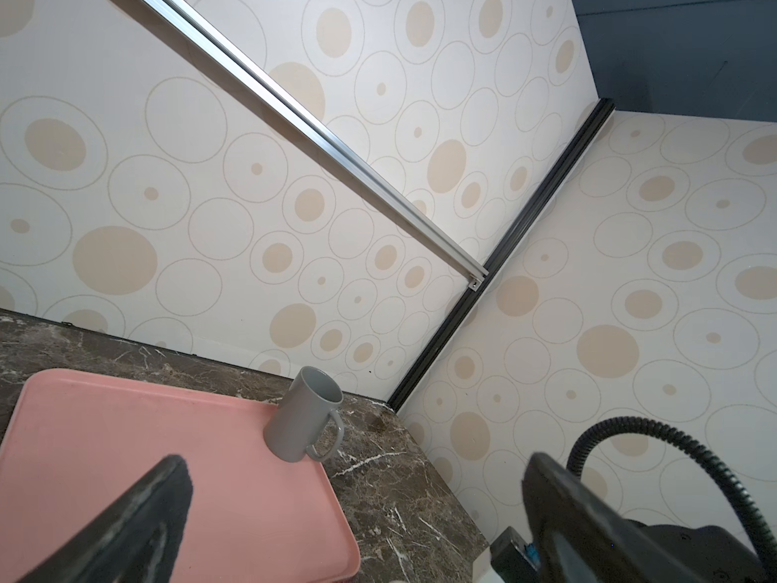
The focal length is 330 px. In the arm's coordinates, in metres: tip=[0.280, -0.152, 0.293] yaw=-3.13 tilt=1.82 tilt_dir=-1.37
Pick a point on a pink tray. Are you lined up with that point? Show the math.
Pink tray: pixel (94, 428)
Going straight down, the gripper lands: below the image
Gap right in the image ≈ -0.152 m
Gap up in the image ≈ 0.261 m
Image right, in the arm's axes = (cos(yaw), sin(yaw)) = (cos(-3.13), sin(-3.13)) = (-1.000, -0.012)
Image up, in the arm's axes = (-sin(yaw), cos(yaw)) = (0.012, -1.000)
Move = gap right × image right + gap up × image up = -0.152 × (-1.000, -0.012) + 0.261 × (0.012, -1.000) = (0.155, -0.259) m
Target = tip + move = (0.280, -0.152) + (0.155, -0.259) = (0.435, -0.411) m
Distance to move = √(0.155² + (-0.259)²) = 0.302 m
Lined up (within 0.02 m)? 0.302 ≥ 0.02, so no
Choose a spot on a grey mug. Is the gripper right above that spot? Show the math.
Grey mug: pixel (313, 399)
Going straight down, the gripper lands: below the image
Gap right in the image ≈ 0.051 m
Gap up in the image ≈ 0.373 m
Image right, in the arm's axes = (cos(yaw), sin(yaw)) = (cos(-3.13), sin(-3.13)) = (-1.000, -0.012)
Image up, in the arm's axes = (-sin(yaw), cos(yaw)) = (0.012, -1.000)
Move = gap right × image right + gap up × image up = 0.051 × (-1.000, -0.012) + 0.373 × (0.012, -1.000) = (-0.047, -0.374) m
Target = tip + move = (0.280, -0.152) + (-0.047, -0.374) = (0.233, -0.526) m
Distance to move = √((-0.047)² + (-0.374)²) = 0.377 m
Lined up (within 0.02 m)? 0.377 ≥ 0.02, so no
